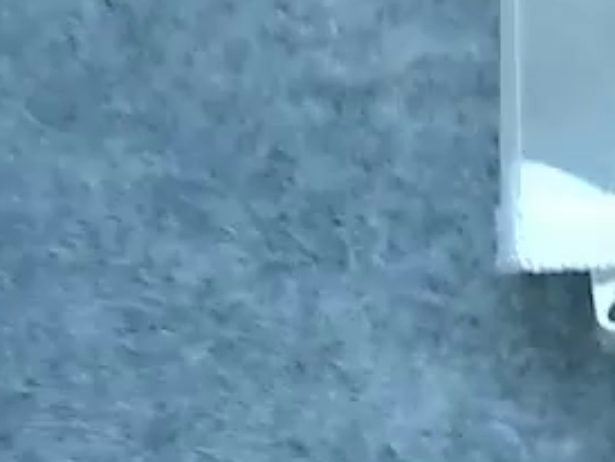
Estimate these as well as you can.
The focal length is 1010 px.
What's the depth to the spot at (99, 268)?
19.6 cm

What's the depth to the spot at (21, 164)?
20.1 cm

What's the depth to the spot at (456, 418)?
17.4 cm

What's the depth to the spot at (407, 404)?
17.7 cm

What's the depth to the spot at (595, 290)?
16.5 cm

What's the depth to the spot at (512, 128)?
17.2 cm

